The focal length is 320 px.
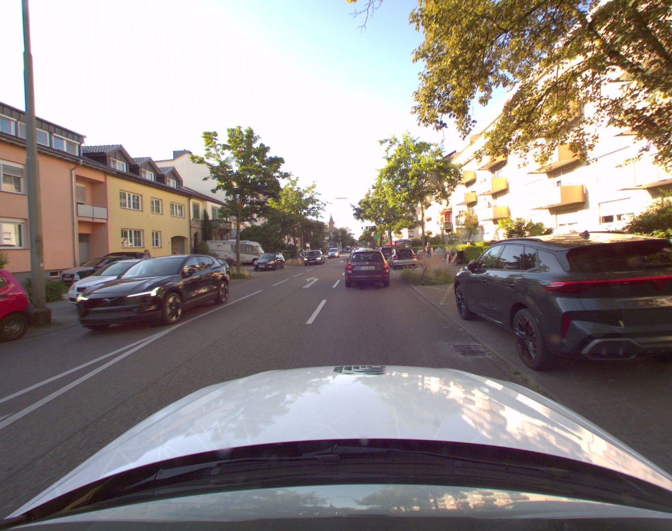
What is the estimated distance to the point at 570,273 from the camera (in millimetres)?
3238

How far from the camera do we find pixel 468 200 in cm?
3753

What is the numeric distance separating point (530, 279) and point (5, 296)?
9341 millimetres

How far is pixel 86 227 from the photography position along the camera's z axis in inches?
949

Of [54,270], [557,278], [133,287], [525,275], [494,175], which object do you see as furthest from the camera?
[494,175]

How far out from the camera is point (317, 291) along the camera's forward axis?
11.5 metres

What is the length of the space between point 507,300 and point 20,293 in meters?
9.24

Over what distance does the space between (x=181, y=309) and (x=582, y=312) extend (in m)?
7.63

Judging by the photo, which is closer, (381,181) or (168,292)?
(168,292)

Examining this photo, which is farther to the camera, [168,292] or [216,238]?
[216,238]

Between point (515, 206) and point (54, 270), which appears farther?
point (515, 206)

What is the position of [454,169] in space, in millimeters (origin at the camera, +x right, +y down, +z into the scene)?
(4868, -3895, 12586)

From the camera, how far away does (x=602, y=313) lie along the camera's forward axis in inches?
119

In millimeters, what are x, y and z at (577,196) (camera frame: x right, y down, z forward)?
(15252, -4327, 19078)

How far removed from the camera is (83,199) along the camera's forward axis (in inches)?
943

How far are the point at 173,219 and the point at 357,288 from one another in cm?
2737

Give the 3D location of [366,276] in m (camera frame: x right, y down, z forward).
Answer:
(1.12, 0.38, 11.50)

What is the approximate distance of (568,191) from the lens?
1909 centimetres

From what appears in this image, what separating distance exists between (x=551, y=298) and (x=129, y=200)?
30909 mm

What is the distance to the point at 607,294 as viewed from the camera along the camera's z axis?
9.94 ft

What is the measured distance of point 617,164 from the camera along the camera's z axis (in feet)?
48.5

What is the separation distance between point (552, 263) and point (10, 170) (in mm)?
25211

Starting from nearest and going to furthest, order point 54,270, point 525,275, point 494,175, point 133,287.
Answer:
point 525,275, point 133,287, point 54,270, point 494,175
